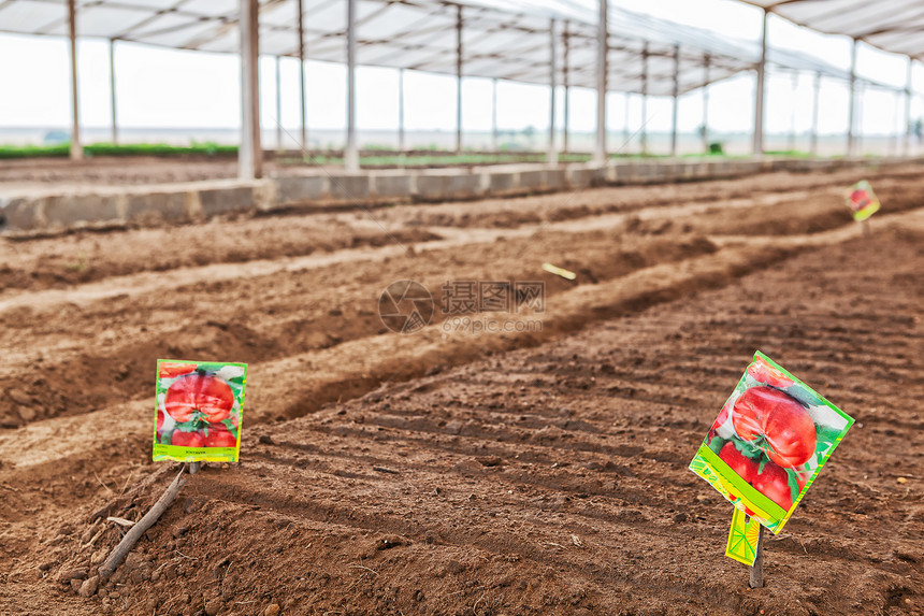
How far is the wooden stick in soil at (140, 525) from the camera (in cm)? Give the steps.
Edge pixels: (183, 479), (100, 577)
Physical span ≈ 40.0 cm
Apparent span = √((183 − 100)² + (577 − 479)²) = 128 px
Focal length ≈ 760 px
Depth = focal length × physical span ÷ apparent span = 760 × 40.0 ÷ 128 = 237.5 cm
